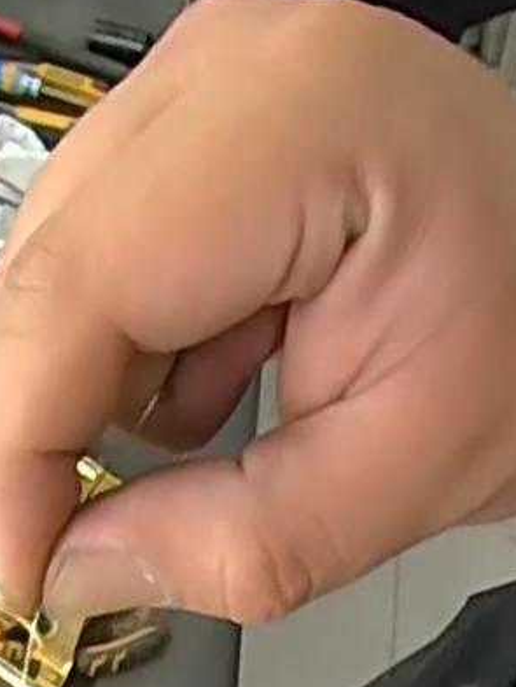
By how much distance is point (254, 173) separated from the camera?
155 millimetres

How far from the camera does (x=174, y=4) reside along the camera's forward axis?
0.918 metres

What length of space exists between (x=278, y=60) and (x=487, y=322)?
1.79 inches

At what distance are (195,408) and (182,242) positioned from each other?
0.123ft

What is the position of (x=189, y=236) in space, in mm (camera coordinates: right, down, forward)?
(-9, -13, 154)

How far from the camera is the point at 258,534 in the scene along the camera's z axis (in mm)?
163

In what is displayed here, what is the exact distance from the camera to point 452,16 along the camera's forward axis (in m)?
1.427

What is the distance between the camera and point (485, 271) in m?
0.171

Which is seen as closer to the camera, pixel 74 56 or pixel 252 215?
pixel 252 215

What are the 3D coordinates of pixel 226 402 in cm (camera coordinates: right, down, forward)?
(-0.5, 0.9, 18.4)

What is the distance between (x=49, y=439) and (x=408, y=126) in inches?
2.41

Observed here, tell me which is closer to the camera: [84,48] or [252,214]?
[252,214]

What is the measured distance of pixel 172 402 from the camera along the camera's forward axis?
0.183 meters

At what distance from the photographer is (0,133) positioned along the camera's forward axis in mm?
808

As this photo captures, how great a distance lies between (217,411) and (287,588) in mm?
31

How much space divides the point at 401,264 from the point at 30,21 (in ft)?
2.604

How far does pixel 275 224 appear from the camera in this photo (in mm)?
157

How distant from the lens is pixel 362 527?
0.171 meters

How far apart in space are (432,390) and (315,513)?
0.080ft

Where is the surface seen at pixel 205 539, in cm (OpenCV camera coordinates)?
(-0.7, 2.7, 16.4)

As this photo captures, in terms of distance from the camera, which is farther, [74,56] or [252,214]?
[74,56]
